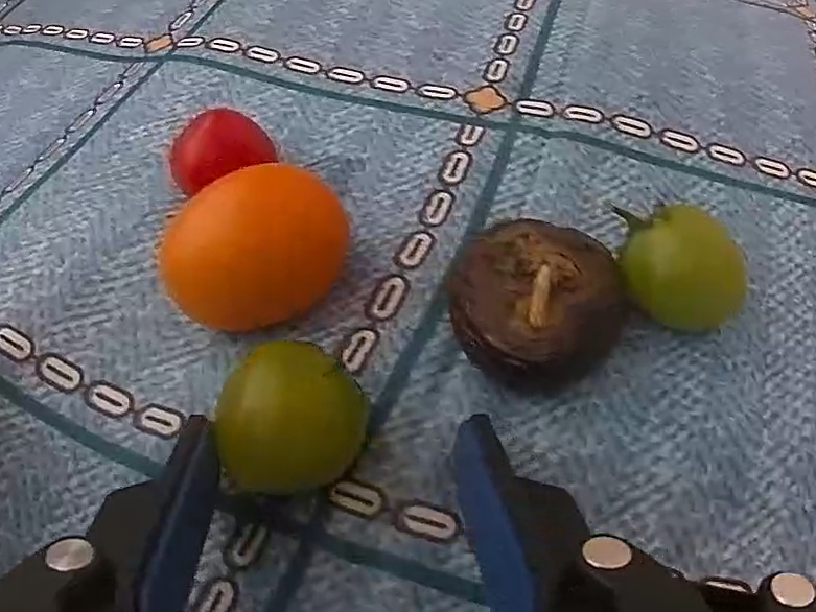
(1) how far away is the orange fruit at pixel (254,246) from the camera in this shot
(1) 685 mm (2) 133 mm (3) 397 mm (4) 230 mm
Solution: 2
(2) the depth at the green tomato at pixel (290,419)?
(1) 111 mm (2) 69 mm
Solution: 1
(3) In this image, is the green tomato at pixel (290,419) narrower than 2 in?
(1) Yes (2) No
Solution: 1
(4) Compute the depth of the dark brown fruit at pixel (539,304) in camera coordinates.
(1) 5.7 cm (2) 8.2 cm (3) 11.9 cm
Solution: 3
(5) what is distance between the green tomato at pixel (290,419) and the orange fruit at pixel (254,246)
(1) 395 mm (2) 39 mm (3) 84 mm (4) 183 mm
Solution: 2
